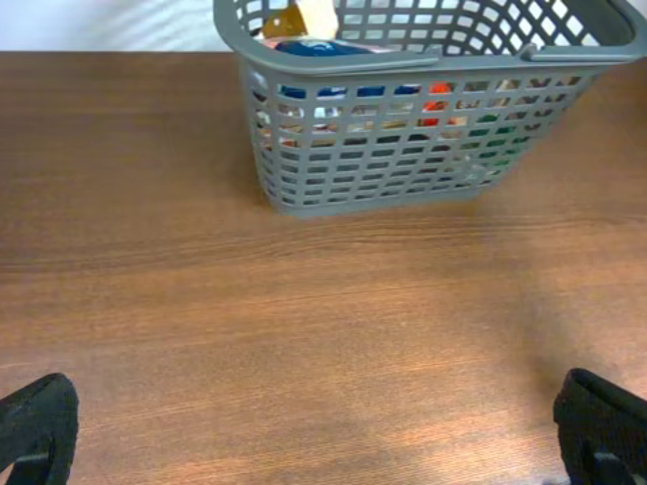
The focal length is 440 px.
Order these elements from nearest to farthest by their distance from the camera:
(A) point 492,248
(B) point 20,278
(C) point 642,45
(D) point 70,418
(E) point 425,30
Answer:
(D) point 70,418, (C) point 642,45, (B) point 20,278, (A) point 492,248, (E) point 425,30

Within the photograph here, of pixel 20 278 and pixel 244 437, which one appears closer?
pixel 244 437

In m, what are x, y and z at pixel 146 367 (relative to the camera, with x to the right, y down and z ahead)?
(-0.188, 0.133, 0.470)

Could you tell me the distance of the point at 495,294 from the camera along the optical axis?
0.568m

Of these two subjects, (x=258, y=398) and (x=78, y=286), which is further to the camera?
(x=78, y=286)

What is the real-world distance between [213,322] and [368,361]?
0.601 feet

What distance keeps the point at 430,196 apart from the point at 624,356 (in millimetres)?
323

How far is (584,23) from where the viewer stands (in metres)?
0.497

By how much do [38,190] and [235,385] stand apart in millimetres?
365

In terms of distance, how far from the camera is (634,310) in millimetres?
580

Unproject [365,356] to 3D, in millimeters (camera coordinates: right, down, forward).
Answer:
(49, 131, 504)

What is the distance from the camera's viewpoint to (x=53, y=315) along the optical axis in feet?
1.601

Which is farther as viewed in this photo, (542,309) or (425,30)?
(425,30)

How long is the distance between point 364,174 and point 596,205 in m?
0.420

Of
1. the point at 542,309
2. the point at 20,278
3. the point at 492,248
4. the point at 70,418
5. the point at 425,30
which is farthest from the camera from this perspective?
the point at 425,30

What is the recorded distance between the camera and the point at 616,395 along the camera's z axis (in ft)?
0.249

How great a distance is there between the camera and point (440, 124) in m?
0.453

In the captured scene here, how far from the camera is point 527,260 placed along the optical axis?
1.977 feet

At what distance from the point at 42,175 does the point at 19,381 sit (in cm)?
27.4

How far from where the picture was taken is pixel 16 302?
0.491m

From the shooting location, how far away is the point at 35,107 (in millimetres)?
646

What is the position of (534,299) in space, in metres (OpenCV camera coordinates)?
(0.280, 0.076, 0.570)

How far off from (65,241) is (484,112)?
19.96 inches
